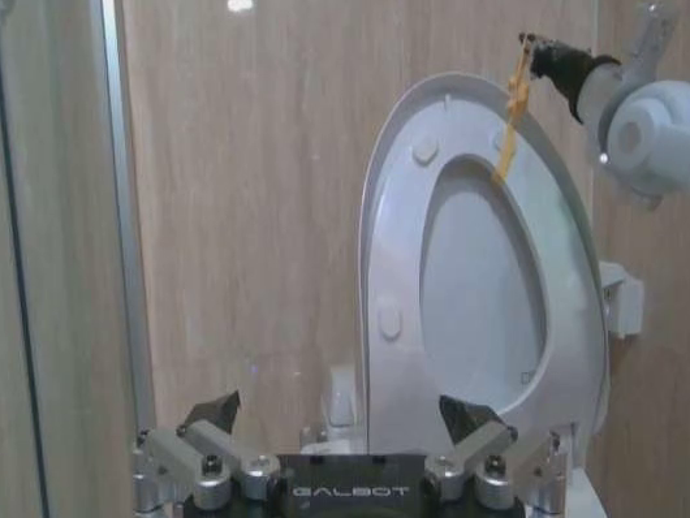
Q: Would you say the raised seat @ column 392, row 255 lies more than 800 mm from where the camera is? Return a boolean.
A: false
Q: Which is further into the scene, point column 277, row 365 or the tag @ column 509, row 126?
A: Point column 277, row 365.
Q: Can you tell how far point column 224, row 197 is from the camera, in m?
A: I'd estimate 0.913 m.
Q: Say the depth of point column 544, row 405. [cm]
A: 67.8 cm from the camera.
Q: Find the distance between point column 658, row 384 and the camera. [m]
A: About 0.922 m from the camera.
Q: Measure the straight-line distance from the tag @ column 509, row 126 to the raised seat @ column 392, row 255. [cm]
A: Somewhere around 26.0 cm.
